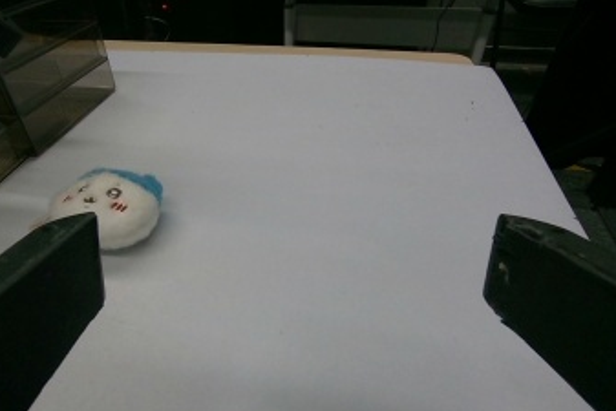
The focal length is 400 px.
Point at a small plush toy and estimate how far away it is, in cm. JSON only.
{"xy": [119, 194], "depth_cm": 22.4}
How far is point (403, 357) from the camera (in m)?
0.176
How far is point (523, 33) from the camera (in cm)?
179.3
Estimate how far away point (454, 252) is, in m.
0.222
